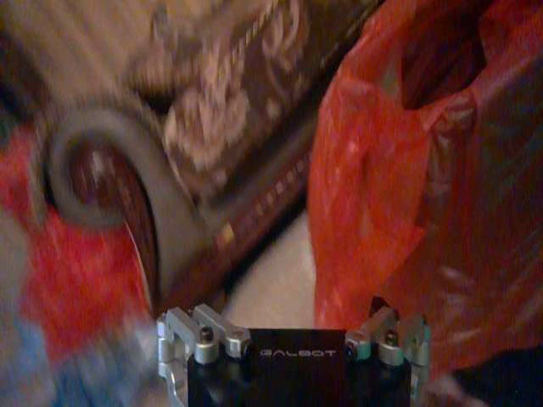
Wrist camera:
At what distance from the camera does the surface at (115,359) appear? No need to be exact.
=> 35 in
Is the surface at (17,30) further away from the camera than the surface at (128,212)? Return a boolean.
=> True
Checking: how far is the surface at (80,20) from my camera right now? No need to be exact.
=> 76 in
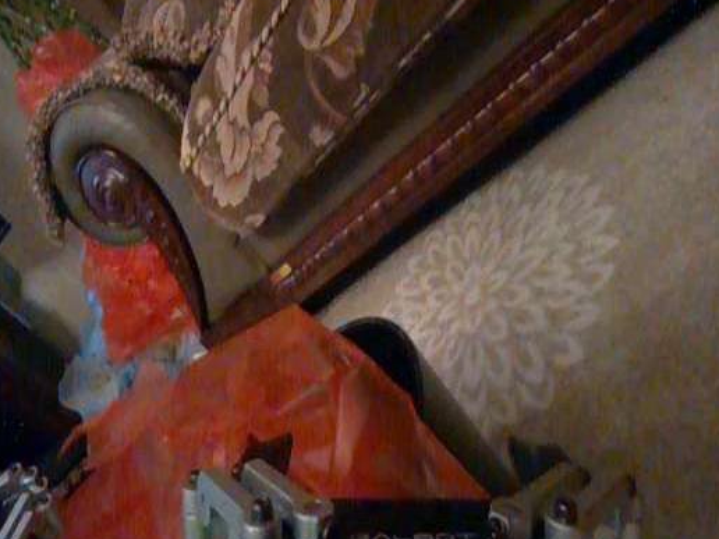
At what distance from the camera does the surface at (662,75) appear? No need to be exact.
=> 27 in
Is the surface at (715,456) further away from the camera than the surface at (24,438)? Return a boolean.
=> False
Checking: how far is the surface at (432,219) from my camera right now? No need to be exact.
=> 38 in
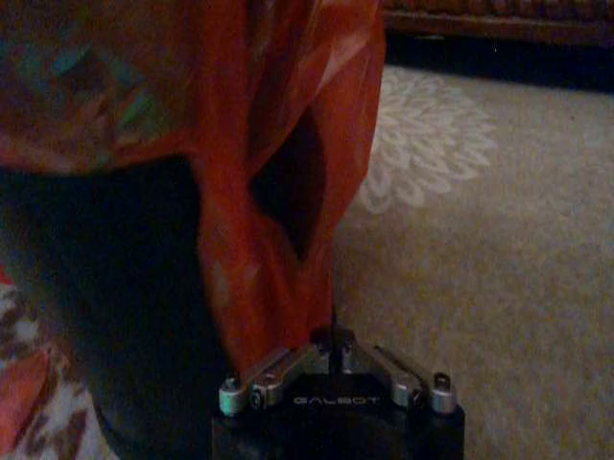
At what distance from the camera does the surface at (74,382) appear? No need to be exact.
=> 11 in
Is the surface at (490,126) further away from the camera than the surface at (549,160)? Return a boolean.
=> True
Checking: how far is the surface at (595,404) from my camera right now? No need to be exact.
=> 10 in
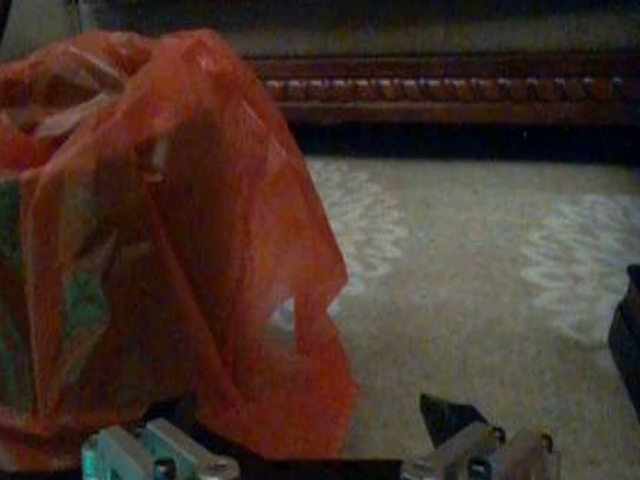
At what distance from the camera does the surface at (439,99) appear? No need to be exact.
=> 32 in
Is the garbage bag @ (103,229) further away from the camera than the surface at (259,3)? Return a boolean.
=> False
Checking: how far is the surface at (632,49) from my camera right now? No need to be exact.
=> 30 in
